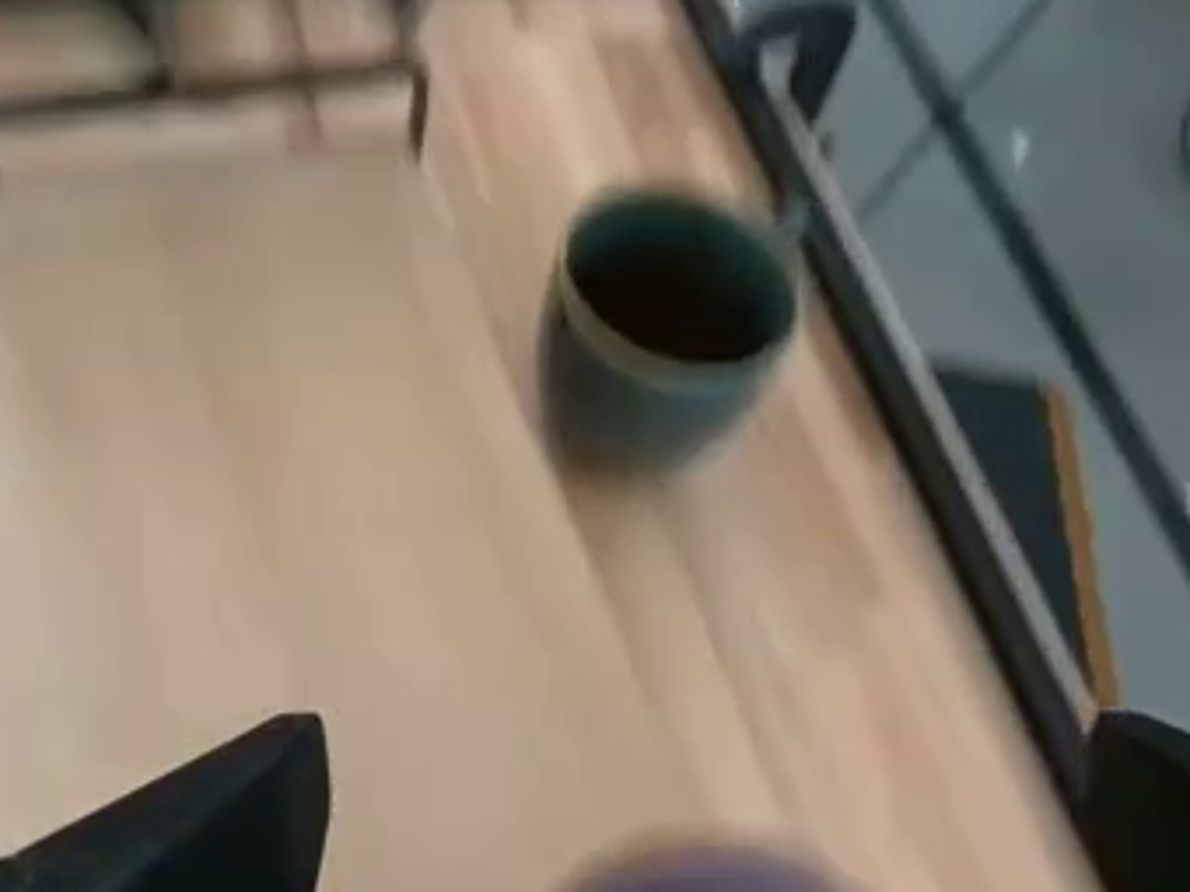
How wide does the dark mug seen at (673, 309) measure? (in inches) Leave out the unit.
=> 4.0
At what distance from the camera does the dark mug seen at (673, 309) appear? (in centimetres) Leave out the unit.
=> 50.4
